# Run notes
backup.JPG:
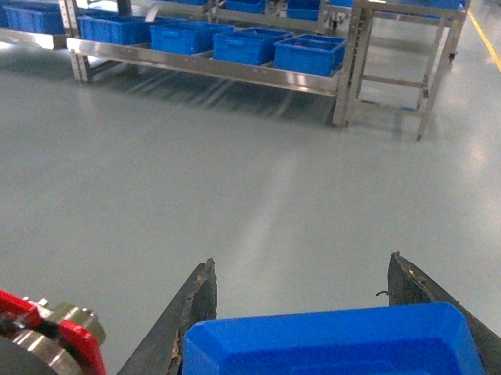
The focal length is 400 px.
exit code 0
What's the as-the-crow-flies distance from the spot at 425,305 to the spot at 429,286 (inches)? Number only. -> 0.8
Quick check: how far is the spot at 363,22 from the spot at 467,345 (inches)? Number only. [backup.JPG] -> 98.6
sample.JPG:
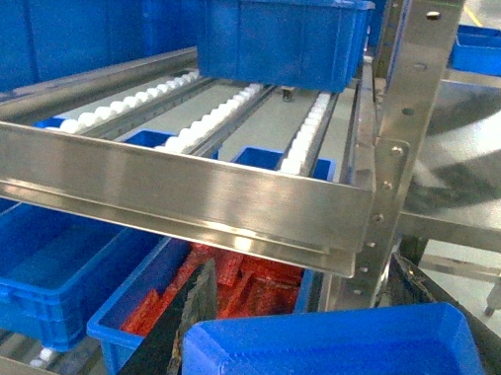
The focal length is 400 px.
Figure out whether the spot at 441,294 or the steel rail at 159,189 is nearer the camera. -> spot at 441,294
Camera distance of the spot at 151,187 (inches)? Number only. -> 16.5
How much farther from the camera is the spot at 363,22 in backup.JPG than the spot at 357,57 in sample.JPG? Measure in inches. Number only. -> 55.9
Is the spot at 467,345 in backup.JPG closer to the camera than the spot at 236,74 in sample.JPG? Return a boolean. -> true
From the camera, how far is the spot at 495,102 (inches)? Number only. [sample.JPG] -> 36.4
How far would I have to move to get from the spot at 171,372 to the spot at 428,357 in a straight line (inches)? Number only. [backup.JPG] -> 1.7
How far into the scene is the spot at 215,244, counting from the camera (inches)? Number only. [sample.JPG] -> 16.6
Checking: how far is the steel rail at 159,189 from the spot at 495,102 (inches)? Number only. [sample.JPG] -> 34.3
